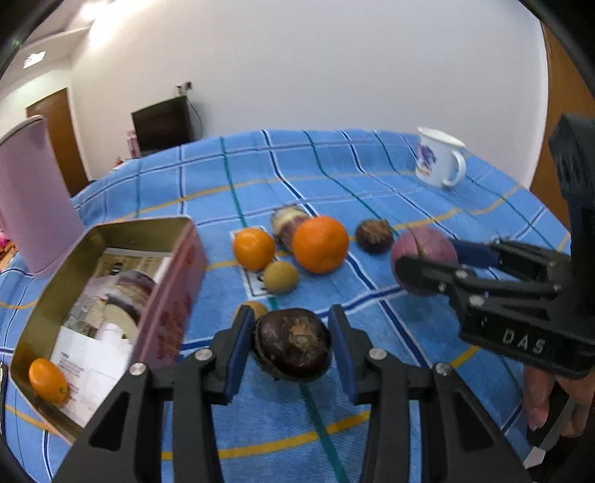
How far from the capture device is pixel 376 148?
392 mm

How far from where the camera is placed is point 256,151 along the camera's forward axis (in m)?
0.355

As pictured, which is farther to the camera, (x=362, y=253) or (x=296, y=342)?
(x=362, y=253)

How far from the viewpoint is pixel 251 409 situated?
110 mm

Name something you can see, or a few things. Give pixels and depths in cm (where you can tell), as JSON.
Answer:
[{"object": "small yellow fruit", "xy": [257, 307]}, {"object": "striped bulb", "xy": [286, 219], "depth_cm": 20.4}, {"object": "open pink tin", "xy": [179, 294], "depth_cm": 14.8}, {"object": "blue checked cloth", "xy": [335, 178], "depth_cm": 34.4}, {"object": "dark brown round fruit", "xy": [293, 343], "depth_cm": 9.9}, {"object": "pink cylindrical container", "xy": [34, 197]}]

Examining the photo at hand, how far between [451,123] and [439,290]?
1352 mm

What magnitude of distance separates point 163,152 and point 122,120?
8.160 feet

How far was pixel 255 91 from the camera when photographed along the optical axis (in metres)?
1.190

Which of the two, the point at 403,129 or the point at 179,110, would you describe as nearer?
the point at 403,129

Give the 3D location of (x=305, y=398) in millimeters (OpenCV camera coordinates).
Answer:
(9, 86, 115)

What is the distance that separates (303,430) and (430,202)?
0.326 meters

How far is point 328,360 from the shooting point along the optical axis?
4.03 inches

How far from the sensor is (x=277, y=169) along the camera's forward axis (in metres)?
0.356

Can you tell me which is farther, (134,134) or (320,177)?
(134,134)

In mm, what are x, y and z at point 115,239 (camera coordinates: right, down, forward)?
(-198, -17, 201)

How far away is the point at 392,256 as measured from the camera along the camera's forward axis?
0.488ft

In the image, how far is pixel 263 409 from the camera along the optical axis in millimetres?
110

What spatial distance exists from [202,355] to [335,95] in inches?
55.17
